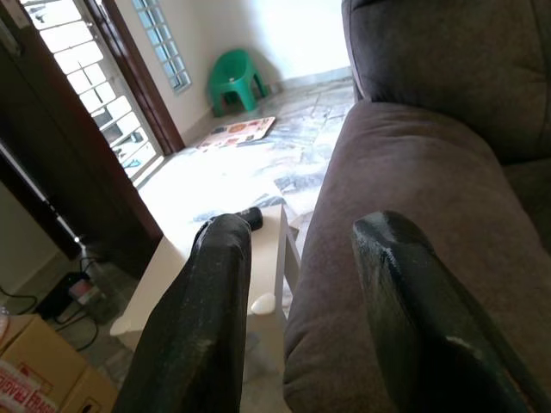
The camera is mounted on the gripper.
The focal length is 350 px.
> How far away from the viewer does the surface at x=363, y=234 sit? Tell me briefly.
Roughly 90 millimetres from the viewpoint.
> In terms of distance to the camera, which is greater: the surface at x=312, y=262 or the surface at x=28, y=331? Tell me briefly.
My answer is the surface at x=28, y=331.
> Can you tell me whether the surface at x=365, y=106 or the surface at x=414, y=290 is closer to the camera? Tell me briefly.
The surface at x=414, y=290 is closer to the camera.
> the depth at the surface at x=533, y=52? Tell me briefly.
About 568 millimetres.
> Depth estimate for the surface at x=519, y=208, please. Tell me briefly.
455 millimetres.
